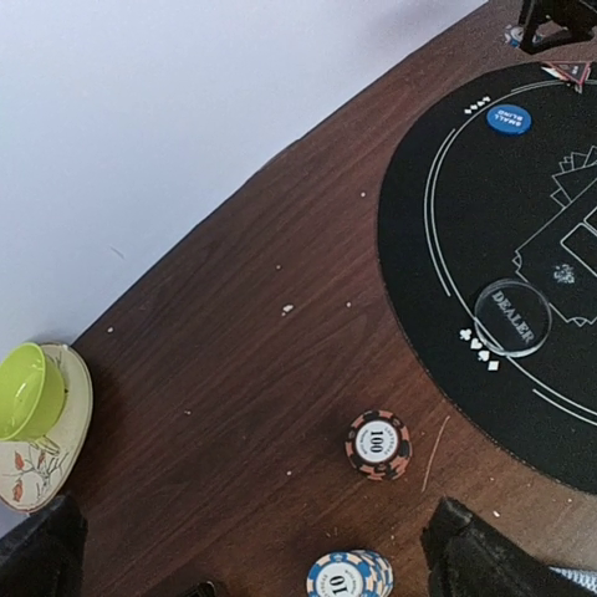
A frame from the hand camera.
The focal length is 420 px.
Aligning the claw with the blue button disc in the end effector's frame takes 26.3 cm right and 12.5 cm up.
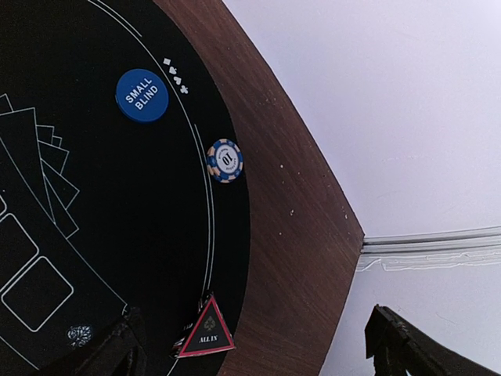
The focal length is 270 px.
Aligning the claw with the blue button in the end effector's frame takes 9.5 cm left and 7.6 cm up.
